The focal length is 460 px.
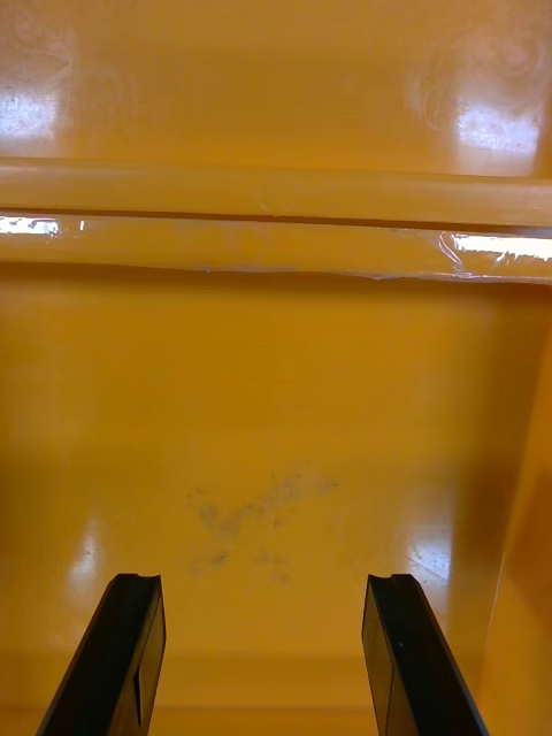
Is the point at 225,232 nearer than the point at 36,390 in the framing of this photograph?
Yes

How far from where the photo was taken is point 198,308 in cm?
21.8

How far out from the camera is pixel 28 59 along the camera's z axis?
18.8 centimetres

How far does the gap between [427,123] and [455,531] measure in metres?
0.210

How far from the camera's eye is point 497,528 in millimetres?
252

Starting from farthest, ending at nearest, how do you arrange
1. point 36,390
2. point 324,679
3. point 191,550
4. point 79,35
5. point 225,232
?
point 324,679 → point 191,550 → point 36,390 → point 79,35 → point 225,232

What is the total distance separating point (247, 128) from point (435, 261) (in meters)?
0.106

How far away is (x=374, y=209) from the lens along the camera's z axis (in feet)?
0.479

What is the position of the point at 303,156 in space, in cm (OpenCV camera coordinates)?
(1.6, -9.4, 20.1)

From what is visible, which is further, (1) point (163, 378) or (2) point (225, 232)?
(1) point (163, 378)

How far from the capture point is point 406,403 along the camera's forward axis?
23.3cm

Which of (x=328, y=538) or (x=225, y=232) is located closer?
(x=225, y=232)

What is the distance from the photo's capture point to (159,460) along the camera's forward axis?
0.236 m

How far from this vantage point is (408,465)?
0.241 meters

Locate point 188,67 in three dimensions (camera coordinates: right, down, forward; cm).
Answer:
(-3.3, -12.7, 19.0)

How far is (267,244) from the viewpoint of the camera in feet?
0.484

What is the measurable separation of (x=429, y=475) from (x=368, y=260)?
5.62 inches

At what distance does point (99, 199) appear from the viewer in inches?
5.60

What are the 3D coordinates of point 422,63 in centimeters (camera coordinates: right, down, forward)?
(6.7, -13.1, 19.3)

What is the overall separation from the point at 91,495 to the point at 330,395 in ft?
0.449

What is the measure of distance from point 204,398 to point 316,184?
122 millimetres

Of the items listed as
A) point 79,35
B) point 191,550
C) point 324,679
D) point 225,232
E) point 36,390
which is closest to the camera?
point 225,232

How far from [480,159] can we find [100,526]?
10.36 inches
